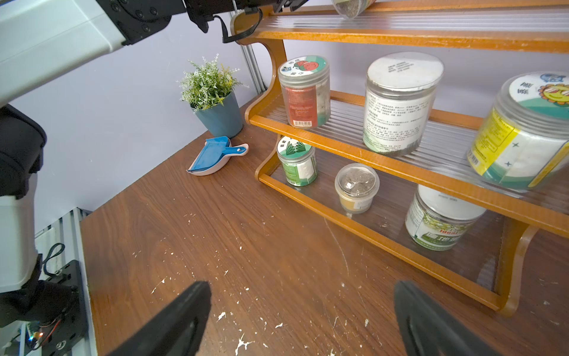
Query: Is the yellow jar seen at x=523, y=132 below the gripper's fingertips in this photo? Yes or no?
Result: no
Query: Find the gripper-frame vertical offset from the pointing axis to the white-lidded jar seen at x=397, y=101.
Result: up 59 mm
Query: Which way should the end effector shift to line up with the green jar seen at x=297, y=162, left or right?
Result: right
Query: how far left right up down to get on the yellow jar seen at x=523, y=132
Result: right 212 mm, up 42 mm
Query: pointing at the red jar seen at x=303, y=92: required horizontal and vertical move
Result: right 17 mm, up 61 mm
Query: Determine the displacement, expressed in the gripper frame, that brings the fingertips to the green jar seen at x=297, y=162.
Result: right 10 mm, down 69 mm, forward 325 mm
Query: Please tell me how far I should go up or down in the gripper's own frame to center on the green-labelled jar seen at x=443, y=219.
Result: down 78 mm
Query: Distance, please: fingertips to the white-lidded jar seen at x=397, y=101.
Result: about 226 mm
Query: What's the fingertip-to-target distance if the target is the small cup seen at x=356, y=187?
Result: about 305 mm
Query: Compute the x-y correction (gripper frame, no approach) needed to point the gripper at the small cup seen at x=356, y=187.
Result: right 119 mm, down 93 mm
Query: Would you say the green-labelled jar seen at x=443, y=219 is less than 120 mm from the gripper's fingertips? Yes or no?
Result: no
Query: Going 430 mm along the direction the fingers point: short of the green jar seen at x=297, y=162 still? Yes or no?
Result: no
